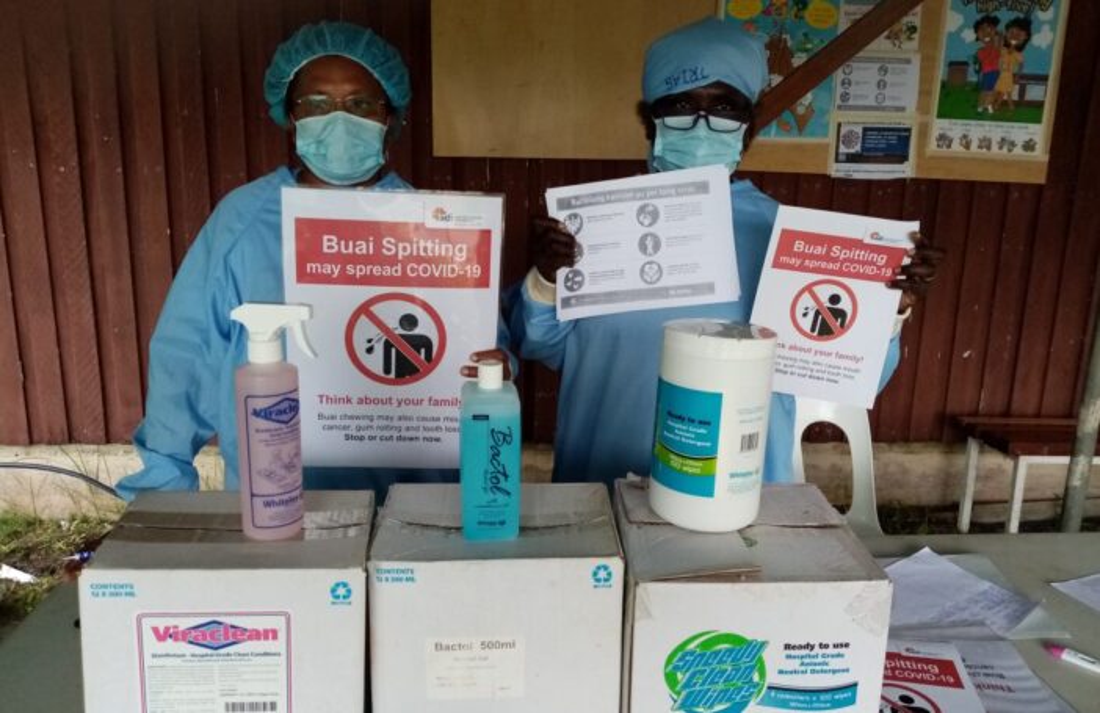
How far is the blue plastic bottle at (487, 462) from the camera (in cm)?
88.4
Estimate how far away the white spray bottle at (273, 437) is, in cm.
89.1
